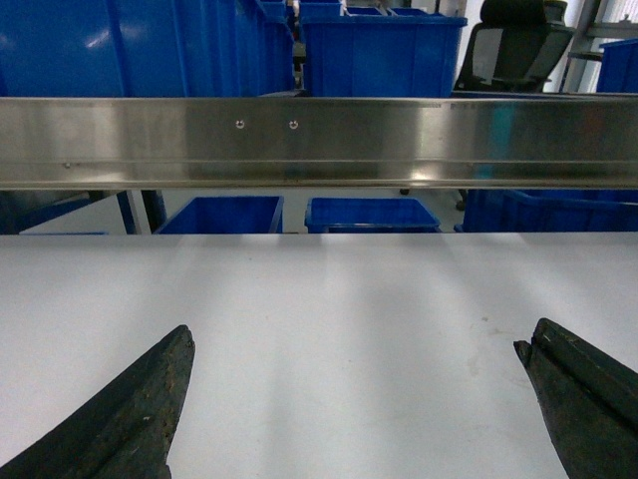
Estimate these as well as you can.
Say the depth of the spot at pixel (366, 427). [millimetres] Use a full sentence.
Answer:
The spot at pixel (366, 427) is at a depth of 294 millimetres.
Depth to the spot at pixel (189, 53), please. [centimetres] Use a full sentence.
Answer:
The z-distance from the camera to the spot at pixel (189, 53) is 40.1 centimetres.
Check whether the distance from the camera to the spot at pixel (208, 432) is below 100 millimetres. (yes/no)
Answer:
No
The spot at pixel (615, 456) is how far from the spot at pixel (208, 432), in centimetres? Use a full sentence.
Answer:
The direct distance between the spot at pixel (208, 432) and the spot at pixel (615, 456) works out to 26.9 centimetres.
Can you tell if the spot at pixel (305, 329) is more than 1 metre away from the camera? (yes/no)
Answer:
No
